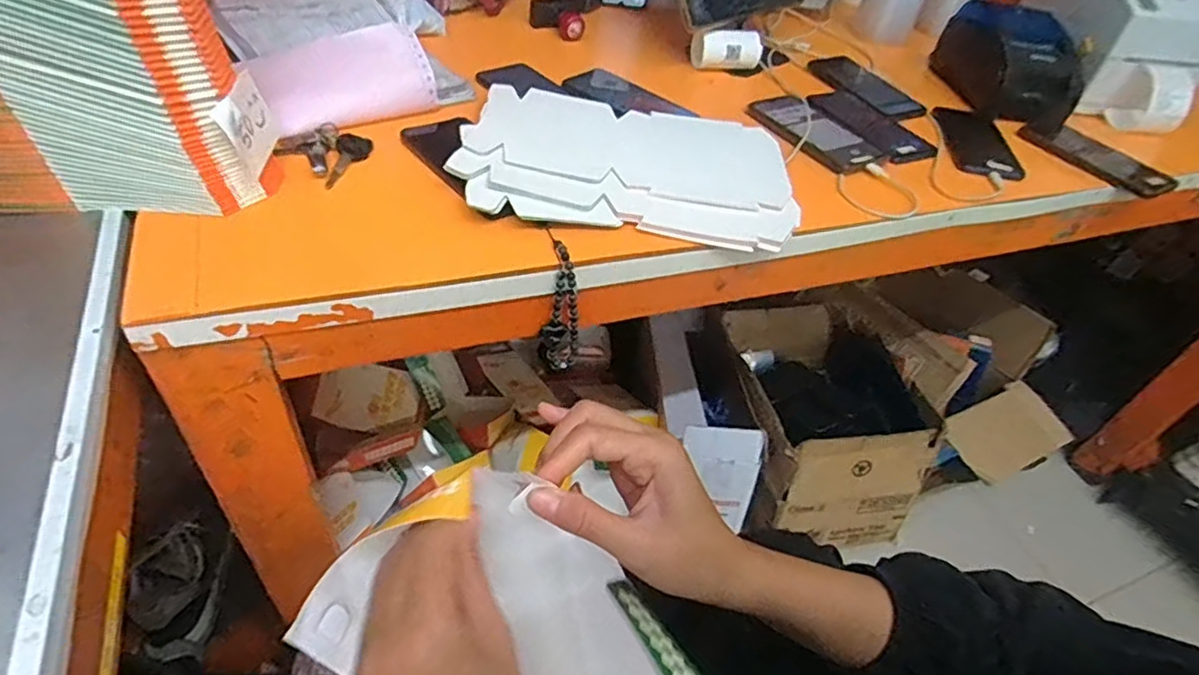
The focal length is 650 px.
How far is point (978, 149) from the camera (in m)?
0.815
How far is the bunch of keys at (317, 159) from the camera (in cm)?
61.1
